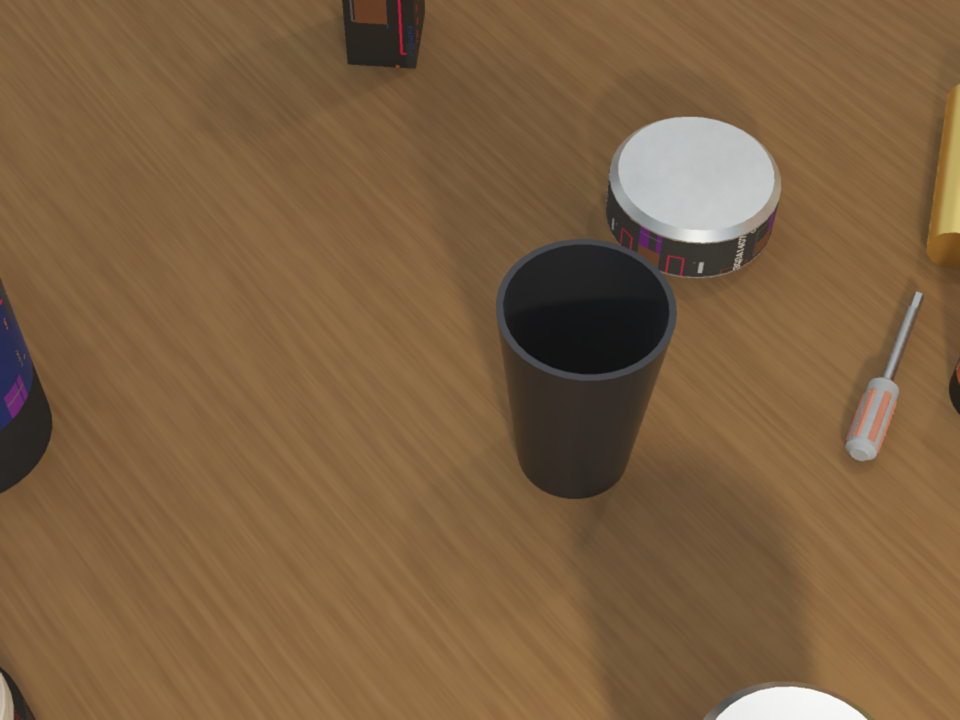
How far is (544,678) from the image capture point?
2.109 feet

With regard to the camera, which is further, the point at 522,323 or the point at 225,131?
the point at 225,131

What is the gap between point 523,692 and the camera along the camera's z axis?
0.639m

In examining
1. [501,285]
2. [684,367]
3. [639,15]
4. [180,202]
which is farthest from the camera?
[639,15]

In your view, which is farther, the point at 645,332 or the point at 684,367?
the point at 684,367

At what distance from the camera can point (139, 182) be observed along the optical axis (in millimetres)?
809

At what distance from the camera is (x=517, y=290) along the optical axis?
2.113ft

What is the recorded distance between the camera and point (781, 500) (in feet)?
2.278

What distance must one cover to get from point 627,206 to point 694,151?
5.0cm

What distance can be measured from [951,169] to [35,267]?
0.463 meters

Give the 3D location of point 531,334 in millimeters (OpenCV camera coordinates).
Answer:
(22, -11, 673)

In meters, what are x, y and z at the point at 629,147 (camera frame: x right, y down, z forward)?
(0.075, -0.106, 0.776)

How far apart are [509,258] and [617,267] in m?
0.136

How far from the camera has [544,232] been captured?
78.9 cm

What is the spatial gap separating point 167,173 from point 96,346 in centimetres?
11.6

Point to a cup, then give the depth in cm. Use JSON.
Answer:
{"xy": [581, 332], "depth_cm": 68.4}

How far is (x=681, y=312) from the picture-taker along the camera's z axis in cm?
75.8

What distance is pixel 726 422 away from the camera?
0.720 metres
